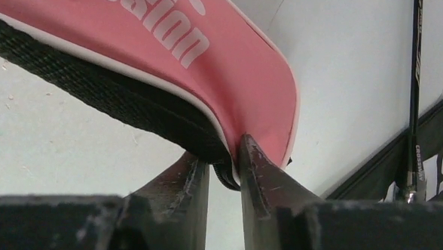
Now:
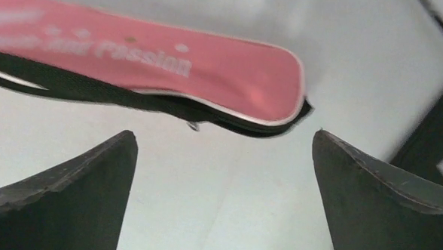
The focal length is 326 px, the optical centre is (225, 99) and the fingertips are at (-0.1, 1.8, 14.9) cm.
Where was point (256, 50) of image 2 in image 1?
[264, 48]
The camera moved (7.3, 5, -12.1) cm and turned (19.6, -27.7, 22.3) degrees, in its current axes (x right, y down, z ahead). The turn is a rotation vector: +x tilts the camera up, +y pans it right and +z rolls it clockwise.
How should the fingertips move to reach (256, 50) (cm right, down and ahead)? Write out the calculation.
Match in image 1: (264, 48)
Lens distortion: small
Without the rotation = (264, 48) rotated by (-19.6, 27.7, -22.3) degrees = (441, 113)
Parallax in x = 441 - 256 = 185 px
Pixels from centre = 441 - 225 = 216 px
Depth = (focal length · move right - pixels from centre · move ahead) / parallax = (326 · 7.3 - 216 · (-12.1)) / 185 = (2379.8 - (-2613.6)) / 185 = 4993.4 / 185 = 27.0 cm
Right of the camera = (x - centre x) · depth / focal length = (256 - 225) · 27.0 / 326 = 2.6 cm
Down from the camera = (y - centre y) · depth / focal length = (50 - 99) · 27.0 / 326 = -4.1 cm
From the fingertips = (right, down, depth) - fingertips = (2.6, -4.1, 27.0) - (-0.1, 1.8, 14.9) = (2.7, -5.9, 12.1) cm
Between the fingers? no
